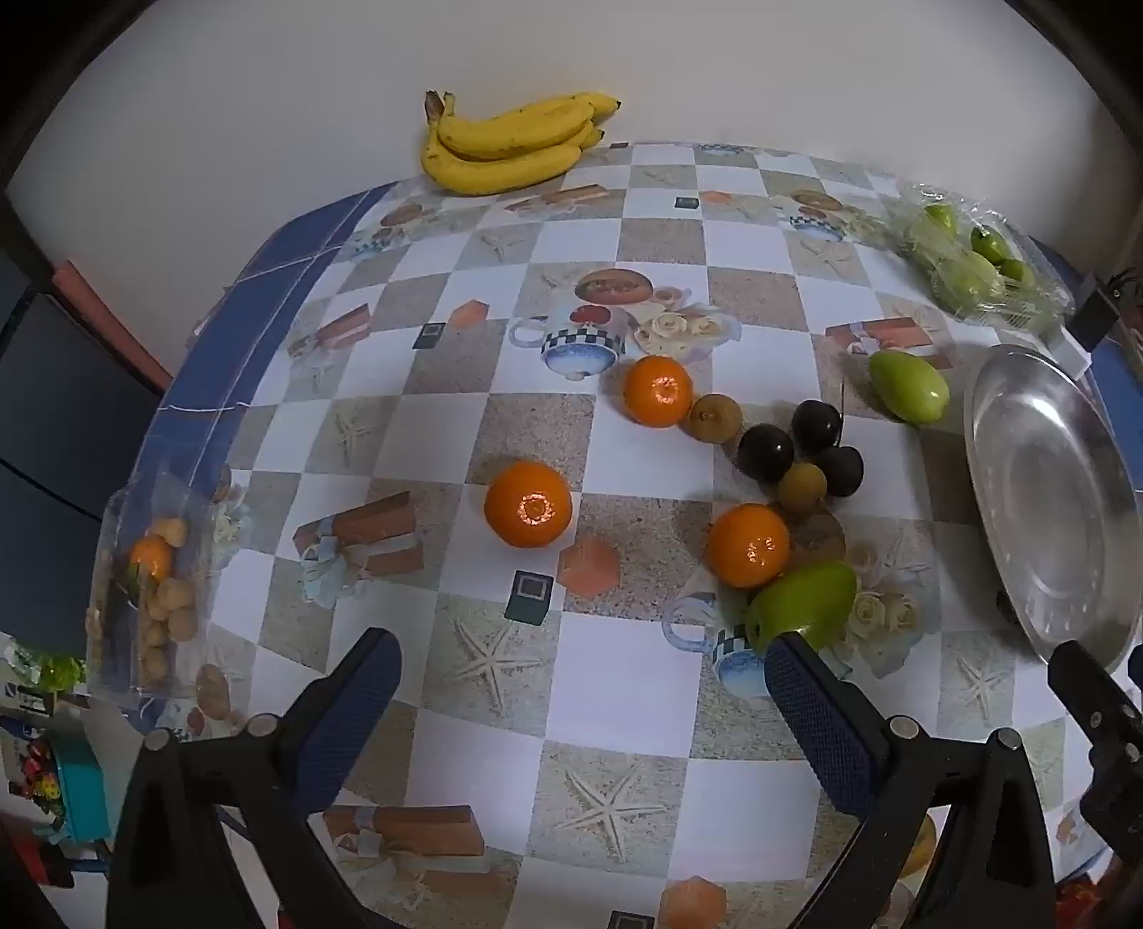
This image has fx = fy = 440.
Turn this picture upside down. Is the dark fruit @ (x=764, y=449) then on the right or left of the orange @ (x=529, y=498)?
Answer: left
If detections are sorted by top-left-origin y in descending order, which comes first, the orange @ (x=529, y=498) or the yellow fruit @ (x=493, y=136)?
Answer: the orange
Suppose a straight sweep across the picture passes the dark fruit @ (x=764, y=449) and then the yellow fruit @ (x=493, y=136). Does it end on the left or right side?
Answer: left
